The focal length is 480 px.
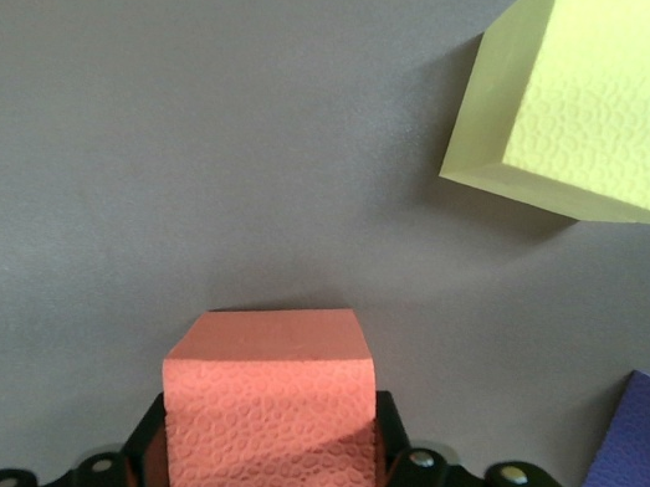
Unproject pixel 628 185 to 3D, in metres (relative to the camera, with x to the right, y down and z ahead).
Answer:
(0.082, -0.016, 0.133)

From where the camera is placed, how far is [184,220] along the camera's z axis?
0.628 feet

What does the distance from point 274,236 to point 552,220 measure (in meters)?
0.112

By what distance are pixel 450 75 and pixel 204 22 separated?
3.91 inches

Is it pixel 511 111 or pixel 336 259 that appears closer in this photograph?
pixel 511 111

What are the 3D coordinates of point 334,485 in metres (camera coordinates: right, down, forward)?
(0.003, 0.068, 0.135)

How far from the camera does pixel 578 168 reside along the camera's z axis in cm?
13.2

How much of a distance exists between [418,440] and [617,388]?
3.33 inches

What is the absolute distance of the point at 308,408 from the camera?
0.134 m

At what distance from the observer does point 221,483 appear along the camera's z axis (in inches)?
5.29

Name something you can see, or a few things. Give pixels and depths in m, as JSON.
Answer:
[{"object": "orange block", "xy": [267, 416], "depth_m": 0.134}]

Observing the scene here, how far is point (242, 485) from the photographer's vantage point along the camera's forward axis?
0.135m

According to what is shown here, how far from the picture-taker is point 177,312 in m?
0.194

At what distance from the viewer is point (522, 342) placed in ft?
0.653

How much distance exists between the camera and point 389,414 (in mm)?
138

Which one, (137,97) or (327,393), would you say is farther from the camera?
(137,97)

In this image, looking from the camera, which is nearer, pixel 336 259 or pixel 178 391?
pixel 178 391

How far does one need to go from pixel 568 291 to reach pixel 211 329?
0.466 feet
